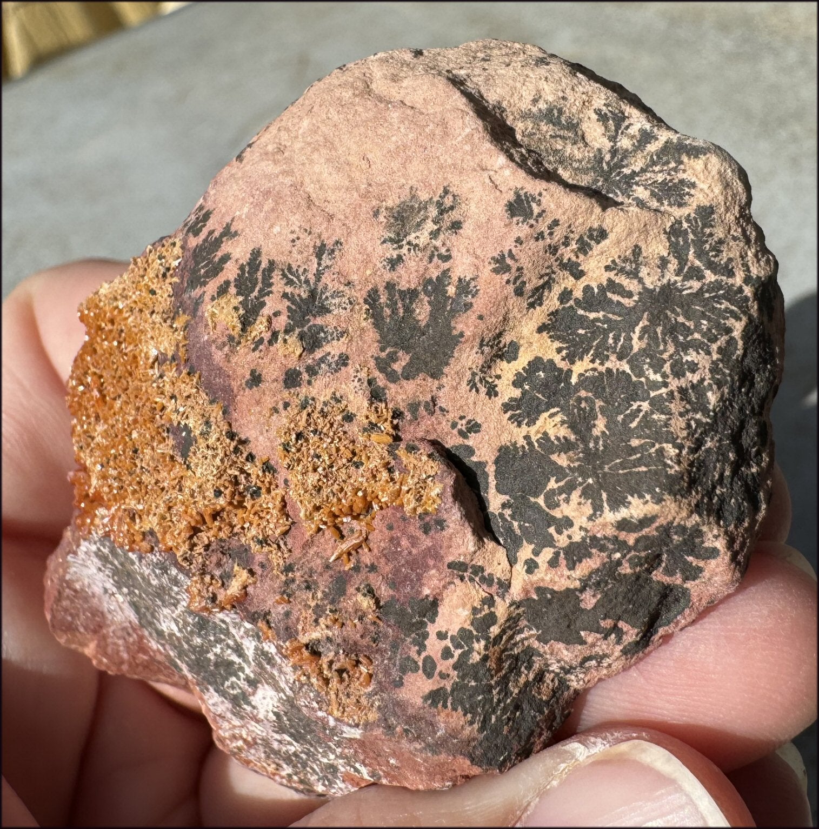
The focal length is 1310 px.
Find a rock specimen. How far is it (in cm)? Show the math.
Pixel: (424, 418)
Edges: (180, 685), (685, 139)
Span in pixels = sqrt((685 - 180)^2 + (685 - 139)^2) = 744 px
Physical span ≈ 6.7 cm
Depth = focal length * physical span / span in pixels = 1310 * 6.7 / 744 = 11.8 cm
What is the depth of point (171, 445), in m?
0.121
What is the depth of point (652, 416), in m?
0.113
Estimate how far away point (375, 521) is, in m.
0.117
